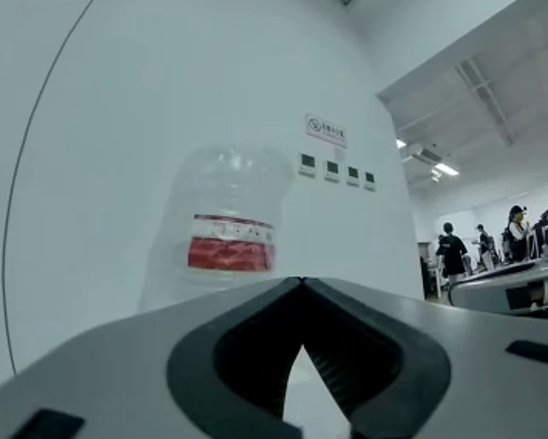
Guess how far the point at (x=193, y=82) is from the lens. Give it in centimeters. Approximately 73.8 cm.
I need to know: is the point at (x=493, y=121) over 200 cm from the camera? Yes.
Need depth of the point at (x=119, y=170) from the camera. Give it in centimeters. It's roughly 59.2 cm from the lens.
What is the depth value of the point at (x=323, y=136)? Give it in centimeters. Close to 103.7 cm.
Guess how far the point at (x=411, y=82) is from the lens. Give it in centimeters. Maybe 124.0 cm.
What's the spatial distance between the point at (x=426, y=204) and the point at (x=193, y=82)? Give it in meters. ~6.900 m
